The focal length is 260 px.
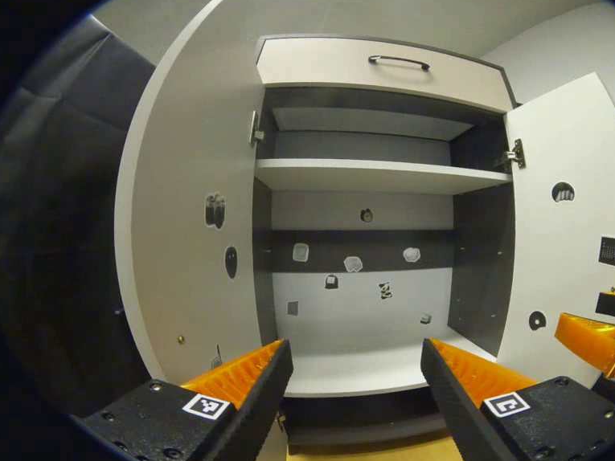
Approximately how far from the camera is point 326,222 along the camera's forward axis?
33.6 cm

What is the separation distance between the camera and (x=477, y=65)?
0.593 feet

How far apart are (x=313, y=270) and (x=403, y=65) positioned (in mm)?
295

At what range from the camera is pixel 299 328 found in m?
0.344

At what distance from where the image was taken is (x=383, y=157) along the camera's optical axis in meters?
0.330

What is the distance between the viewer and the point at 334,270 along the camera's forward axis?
0.340m

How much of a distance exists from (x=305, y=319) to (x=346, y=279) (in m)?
0.087

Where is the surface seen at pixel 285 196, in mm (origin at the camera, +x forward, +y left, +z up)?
(334, 29, 50)

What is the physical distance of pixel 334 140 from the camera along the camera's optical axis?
0.326m

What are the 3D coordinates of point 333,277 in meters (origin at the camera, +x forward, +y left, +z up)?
(0.341, -0.034, -0.072)

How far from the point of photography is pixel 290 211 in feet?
1.106

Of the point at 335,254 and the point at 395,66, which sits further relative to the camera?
the point at 335,254

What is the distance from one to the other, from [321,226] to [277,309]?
0.478 feet

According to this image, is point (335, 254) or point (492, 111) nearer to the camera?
point (492, 111)

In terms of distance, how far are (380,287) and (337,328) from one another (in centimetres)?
9.2

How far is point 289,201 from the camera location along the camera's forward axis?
1.103 ft

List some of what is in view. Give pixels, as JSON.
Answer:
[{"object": "shoe cabinet", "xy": [371, 179]}]
